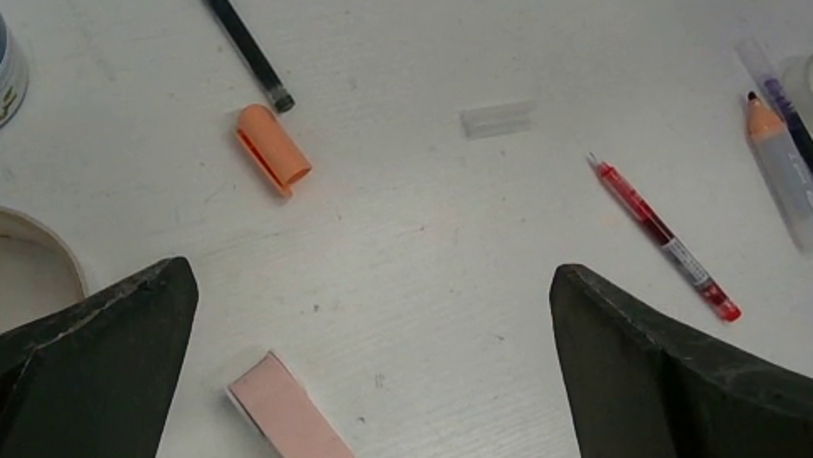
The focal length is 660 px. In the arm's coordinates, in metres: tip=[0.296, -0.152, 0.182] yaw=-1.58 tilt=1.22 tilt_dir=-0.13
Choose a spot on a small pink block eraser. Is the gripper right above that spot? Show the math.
Small pink block eraser: at (269, 396)
Going straight down, the gripper lands at: (276, 348)
Gap right in the picture ≈ -0.006 m
Gap up in the picture ≈ -0.022 m
Picture right, in the arm's axes = (cos(yaw), sin(yaw)) = (cos(-1.58), sin(-1.58)) = (-0.009, -1.000)
Picture up, in the arm's axes = (-sin(yaw), cos(yaw)) = (1.000, -0.009)
Move = gap right * picture right + gap up * picture up = -0.006 * (-0.009, -1.000) + (-0.022) * (1.000, -0.009) = (-0.022, 0.006) m
Goal = tip + move = (0.296, -0.152) + (-0.022, 0.006) = (0.274, -0.146) m
Length of the move = sqrt((-0.022)^2 + 0.006^2) = 0.023 m
Lined up (within 0.02 m)? 0.023 >= 0.02, so no
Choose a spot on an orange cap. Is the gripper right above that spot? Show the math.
Orange cap: at (284, 164)
Going straight down, the gripper lands at: (276, 348)
Gap right in the picture ≈ -0.004 m
Gap up in the picture ≈ 0.081 m
Picture right, in the arm's axes = (cos(yaw), sin(yaw)) = (cos(-1.58), sin(-1.58)) = (-0.009, -1.000)
Picture up, in the arm's axes = (-sin(yaw), cos(yaw)) = (1.000, -0.009)
Move = gap right * picture right + gap up * picture up = -0.004 * (-0.009, -1.000) + 0.081 * (1.000, -0.009) = (0.081, 0.003) m
Goal = tip + move = (0.296, -0.152) + (0.081, 0.003) = (0.377, -0.149) m
Length of the move = sqrt(0.081^2 + 0.003^2) = 0.081 m
Lined up (within 0.02 m)? 0.081 >= 0.02, so no
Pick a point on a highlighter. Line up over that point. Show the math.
Highlighter: at (797, 193)
Going straight down, the gripper lands at: (276, 348)
Gap right in the picture ≈ 0.310 m
Gap up in the picture ≈ 0.101 m
Picture right, in the arm's axes = (cos(yaw), sin(yaw)) = (cos(-1.58), sin(-1.58)) = (-0.009, -1.000)
Picture up, in the arm's axes = (-sin(yaw), cos(yaw)) = (1.000, -0.009)
Move = gap right * picture right + gap up * picture up = 0.310 * (-0.009, -1.000) + 0.101 * (1.000, -0.009) = (0.098, -0.311) m
Goal = tip + move = (0.296, -0.152) + (0.098, -0.311) = (0.394, -0.463) m
Length of the move = sqrt(0.098^2 + (-0.311)^2) = 0.326 m
Already lined up (within 0.02 m)? 0.326 >= 0.02, so no
